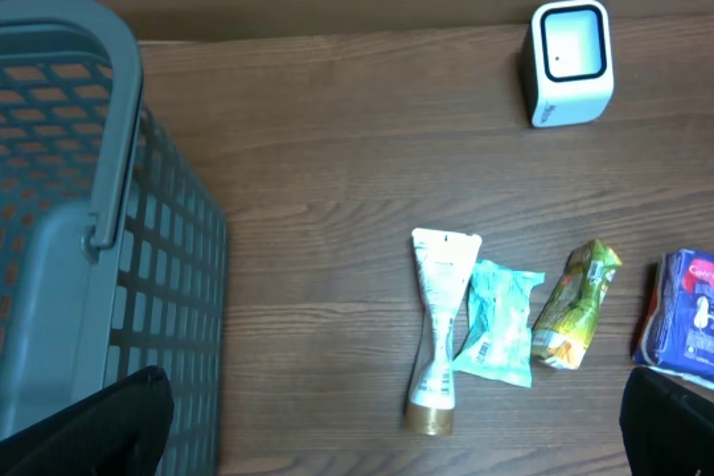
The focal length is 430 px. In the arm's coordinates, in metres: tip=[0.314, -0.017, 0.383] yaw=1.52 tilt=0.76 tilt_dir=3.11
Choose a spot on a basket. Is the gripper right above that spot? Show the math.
Basket: pixel (94, 225)
Spot straight below the gripper: (392, 377)
Gap right in the image ≈ -0.160 m
Gap up in the image ≈ 0.078 m
Image right, in the arm's axes = (cos(yaw), sin(yaw)) = (cos(1.52), sin(1.52)) = (0.051, 0.999)
Image up, in the arm's axes = (-sin(yaw), cos(yaw)) = (-0.999, 0.051)
Move = gap right × image right + gap up × image up = -0.160 × (0.051, 0.999) + 0.078 × (-0.999, 0.051) = (-0.086, -0.156) m
Goal = tip + move = (0.314, -0.017) + (-0.086, -0.156) = (0.228, -0.173) m
Length of the move = √((-0.086)² + (-0.156)²) = 0.178 m
Lined up (within 0.02 m)? 0.178 ≥ 0.02, so no
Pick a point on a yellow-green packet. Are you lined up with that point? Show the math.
Yellow-green packet: pixel (565, 325)
Spot straight below the gripper: (392, 377)
Gap right in the image ≈ 0.171 m
Gap up in the image ≈ 0.050 m
Image right, in the arm's axes = (cos(yaw), sin(yaw)) = (cos(1.52), sin(1.52)) = (0.051, 0.999)
Image up, in the arm's axes = (-sin(yaw), cos(yaw)) = (-0.999, 0.051)
Move = gap right × image right + gap up × image up = 0.171 × (0.051, 0.999) + 0.050 × (-0.999, 0.051) = (-0.041, 0.173) m
Goal = tip + move = (0.314, -0.017) + (-0.041, 0.173) = (0.273, 0.156) m
Length of the move = √((-0.041)² + 0.173²) = 0.178 m
Lined up (within 0.02 m)? 0.178 ≥ 0.02, so no
